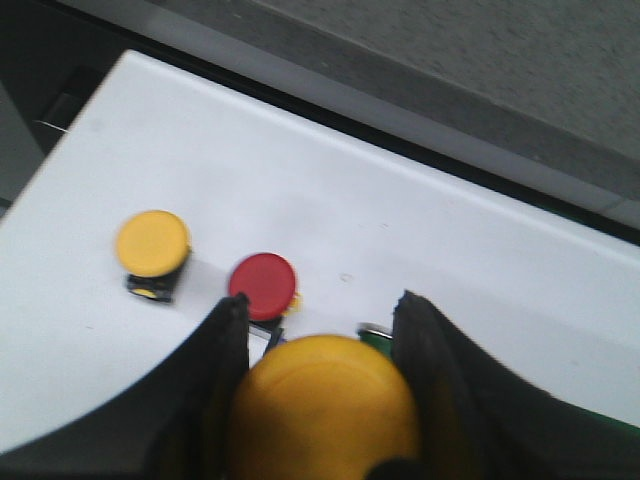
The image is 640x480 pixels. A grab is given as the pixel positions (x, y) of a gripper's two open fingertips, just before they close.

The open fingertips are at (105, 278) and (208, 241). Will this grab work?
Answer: Yes

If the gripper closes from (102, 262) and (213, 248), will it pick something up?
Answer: Yes

